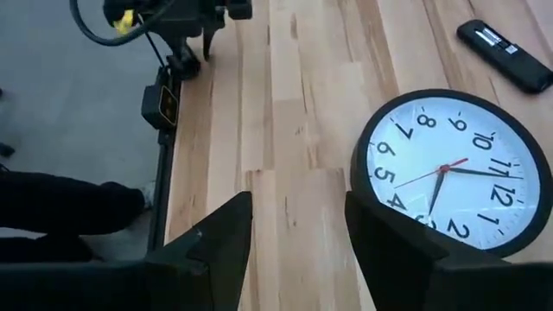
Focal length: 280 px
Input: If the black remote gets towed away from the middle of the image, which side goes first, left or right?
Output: right
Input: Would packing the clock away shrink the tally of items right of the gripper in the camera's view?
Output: yes
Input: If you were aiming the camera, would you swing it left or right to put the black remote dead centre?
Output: right
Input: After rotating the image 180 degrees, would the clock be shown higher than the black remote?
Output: yes
